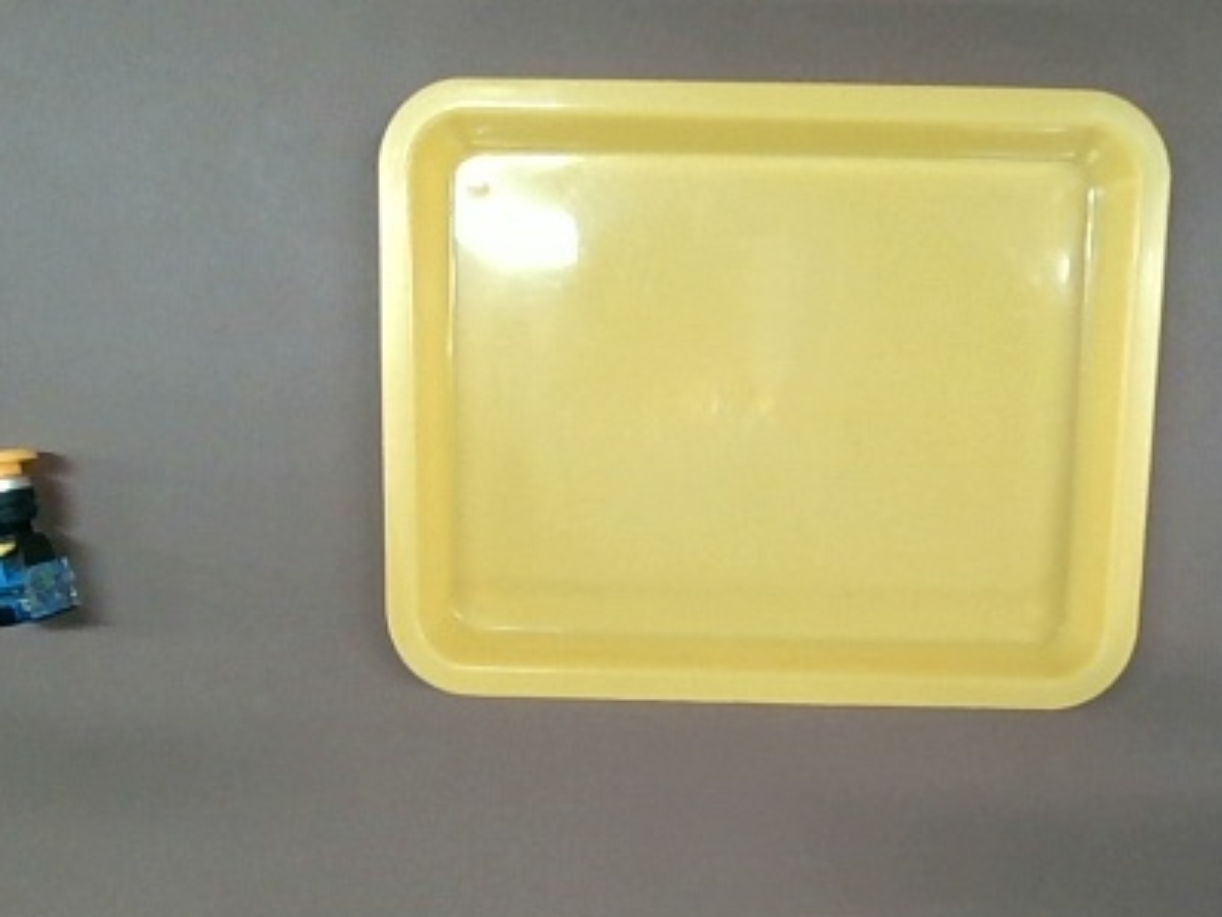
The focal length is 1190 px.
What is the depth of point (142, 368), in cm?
54.1
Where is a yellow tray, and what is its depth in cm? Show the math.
Location: (765, 383)
Edge pixels: (384, 385), (1154, 401)
Size in the image = √((1154 − 384)² + (401 − 385)²) = 770 px
True size ≈ 33.5 cm
Distance = focal length × true size ÷ size in the image = 1190 × 33.5 ÷ 770 = 51.8 cm
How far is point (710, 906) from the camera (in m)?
0.571
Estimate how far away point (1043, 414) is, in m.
0.534
